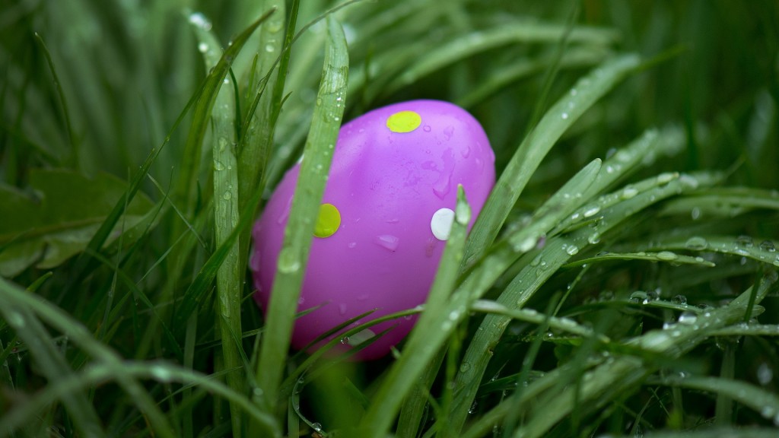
i need the depth for the wet grass blade @ (303, 216)
=> approx. 6.5 inches
What's the range from the camera to the easter egg @ (379, 220)?
=> approx. 7.1 inches
The point at (316, 280) or the point at (421, 350), which one's closer?
=> the point at (421, 350)
